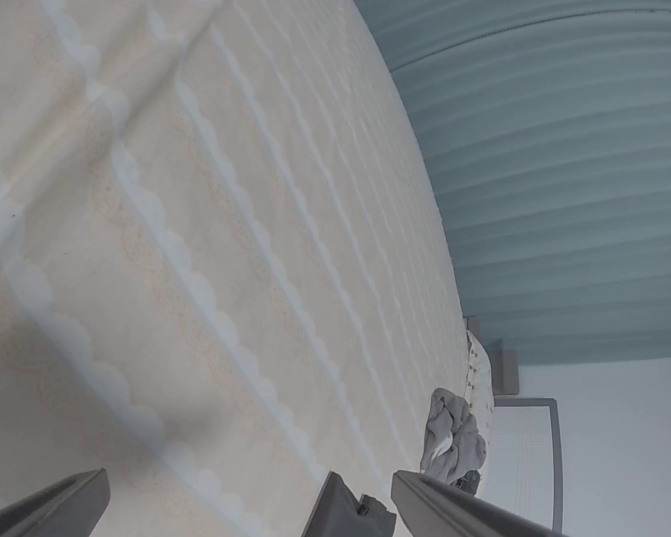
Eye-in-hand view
The range from the camera to the spot at pixel x=232, y=504 is 152mm.
Looking at the spot at pixel x=349, y=343 and the spot at pixel x=436, y=184, the camera sits closer to the spot at pixel x=349, y=343.
Relative to the camera, the spot at pixel x=166, y=378 sits at a depth of 135mm.
